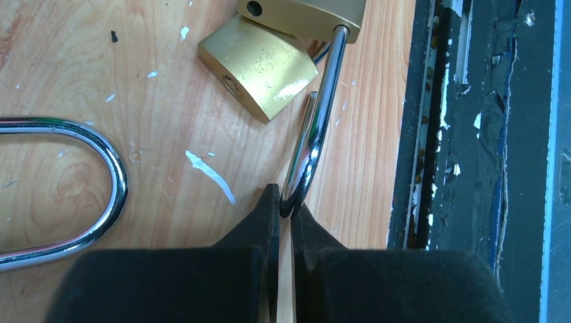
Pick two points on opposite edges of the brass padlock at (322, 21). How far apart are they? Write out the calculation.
Real size ≈ 4.8 cm
Edges: (256, 21), (362, 21)
Size in the image = 362 - 256 = 106 px
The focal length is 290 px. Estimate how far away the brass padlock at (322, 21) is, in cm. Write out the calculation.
Depth = focal length · real size / size in the image = 290 · 4.8 / 106 = 13.1 cm
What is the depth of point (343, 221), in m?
0.166
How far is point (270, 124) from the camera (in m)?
0.153
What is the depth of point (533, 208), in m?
0.226
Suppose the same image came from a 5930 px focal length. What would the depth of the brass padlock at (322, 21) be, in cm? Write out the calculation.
Depth = focal length · real size / size in the image = 5930 · 4.8 / 106 = 268.5 cm
